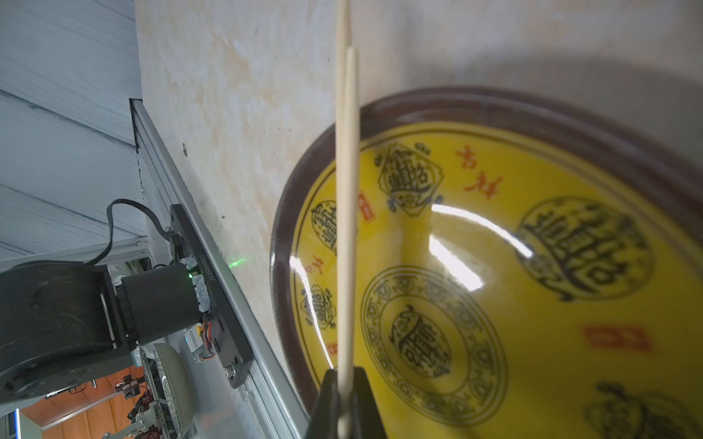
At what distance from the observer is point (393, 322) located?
0.10 m

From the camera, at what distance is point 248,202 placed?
0.583 feet

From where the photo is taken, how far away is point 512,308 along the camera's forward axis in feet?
0.22

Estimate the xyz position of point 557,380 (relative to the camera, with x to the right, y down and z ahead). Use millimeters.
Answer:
(54, 35, 63)

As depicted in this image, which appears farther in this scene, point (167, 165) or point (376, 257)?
point (167, 165)

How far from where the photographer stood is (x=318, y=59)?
105 millimetres

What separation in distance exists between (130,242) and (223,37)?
1.639ft

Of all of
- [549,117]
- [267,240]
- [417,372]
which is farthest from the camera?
[267,240]

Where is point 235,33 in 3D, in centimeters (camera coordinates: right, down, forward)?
(-6.7, -11.1, 14.7)

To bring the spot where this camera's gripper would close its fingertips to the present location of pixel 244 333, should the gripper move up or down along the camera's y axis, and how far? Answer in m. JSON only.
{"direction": "down", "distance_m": 0.032}

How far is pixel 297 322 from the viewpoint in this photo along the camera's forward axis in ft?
0.43

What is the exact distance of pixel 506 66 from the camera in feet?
0.20

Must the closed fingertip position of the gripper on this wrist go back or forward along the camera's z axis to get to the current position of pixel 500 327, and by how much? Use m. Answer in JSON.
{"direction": "back", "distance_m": 0.025}

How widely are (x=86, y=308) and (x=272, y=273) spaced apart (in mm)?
182

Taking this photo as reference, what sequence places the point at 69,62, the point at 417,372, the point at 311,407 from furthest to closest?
the point at 69,62 → the point at 311,407 → the point at 417,372

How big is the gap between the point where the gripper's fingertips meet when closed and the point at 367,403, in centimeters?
2.3

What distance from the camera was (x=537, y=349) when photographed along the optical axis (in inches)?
2.55

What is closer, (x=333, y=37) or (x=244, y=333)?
(x=333, y=37)

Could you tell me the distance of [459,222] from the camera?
71mm

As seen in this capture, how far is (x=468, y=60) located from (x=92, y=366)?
0.29 metres

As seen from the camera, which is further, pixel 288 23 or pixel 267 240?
pixel 267 240

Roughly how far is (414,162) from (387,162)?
10 mm

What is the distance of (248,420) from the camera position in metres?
0.26

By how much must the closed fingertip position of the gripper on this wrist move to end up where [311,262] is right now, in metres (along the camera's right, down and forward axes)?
(-0.018, -0.037, 0.023)

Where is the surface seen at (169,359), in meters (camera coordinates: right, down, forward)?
(-0.327, 0.217, 0.453)

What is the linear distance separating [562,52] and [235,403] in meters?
0.36

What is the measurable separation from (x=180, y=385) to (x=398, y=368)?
50.7cm
